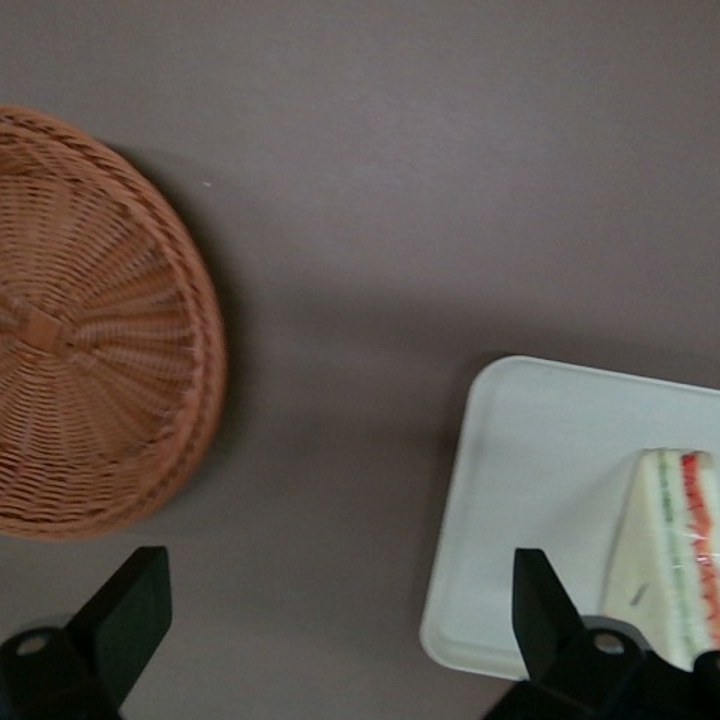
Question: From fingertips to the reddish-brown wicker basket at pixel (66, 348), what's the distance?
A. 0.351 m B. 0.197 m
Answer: A

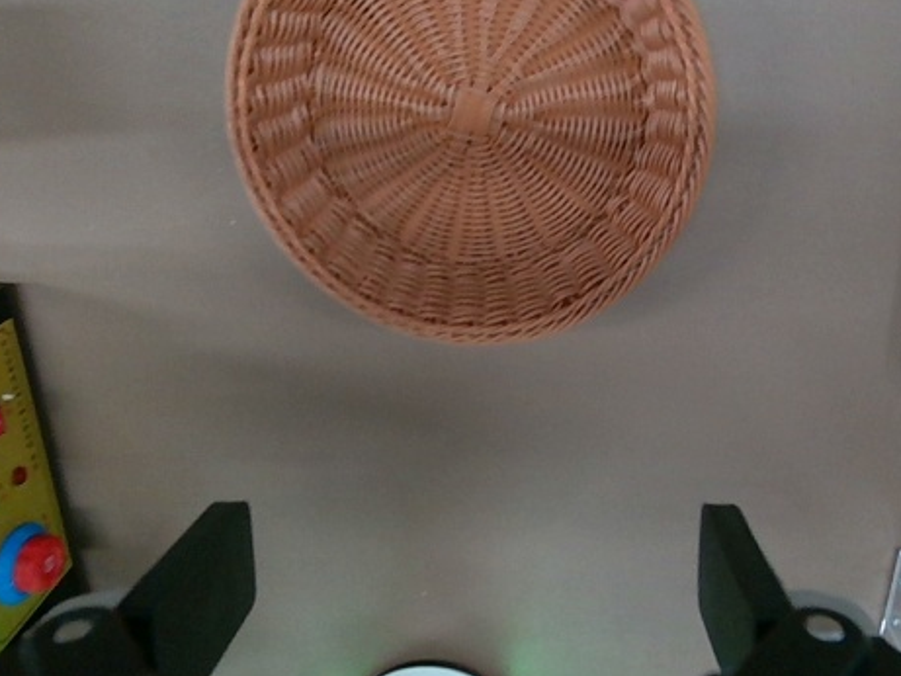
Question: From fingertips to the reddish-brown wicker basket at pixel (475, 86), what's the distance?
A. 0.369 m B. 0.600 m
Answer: A

